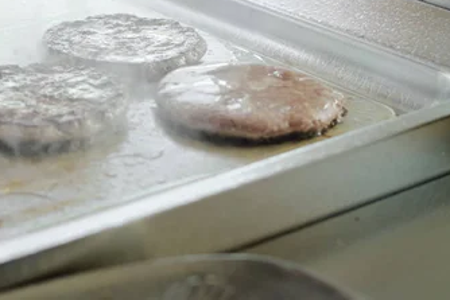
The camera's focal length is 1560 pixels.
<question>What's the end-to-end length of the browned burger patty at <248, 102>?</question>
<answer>0.124 m</answer>
